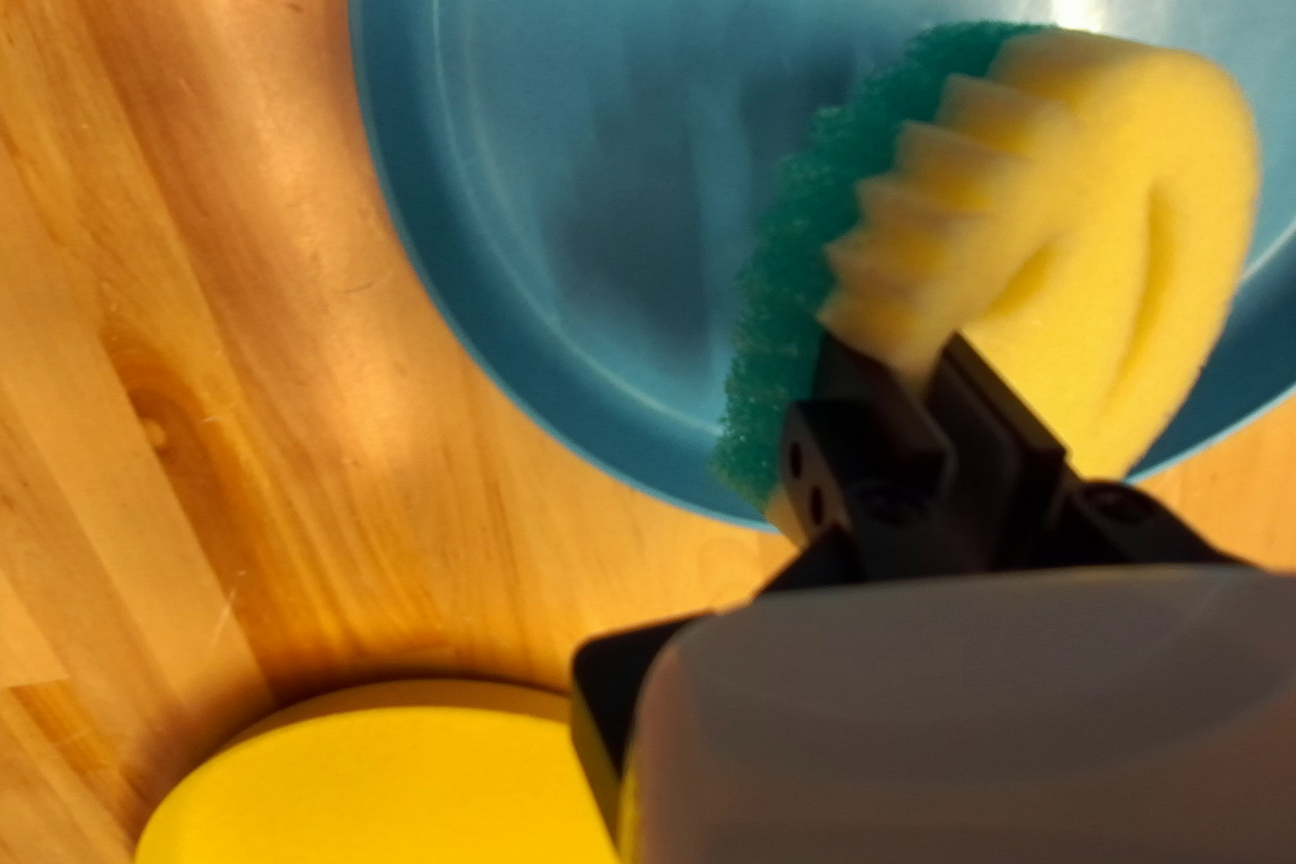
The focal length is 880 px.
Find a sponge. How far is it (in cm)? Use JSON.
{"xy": [1015, 207], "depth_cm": 13.2}
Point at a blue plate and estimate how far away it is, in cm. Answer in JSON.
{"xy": [593, 98], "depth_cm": 21.1}
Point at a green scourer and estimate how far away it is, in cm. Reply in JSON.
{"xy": [787, 282], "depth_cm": 15.2}
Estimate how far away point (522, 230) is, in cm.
22.6
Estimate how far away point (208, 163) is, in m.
0.226
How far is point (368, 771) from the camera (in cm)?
33.0
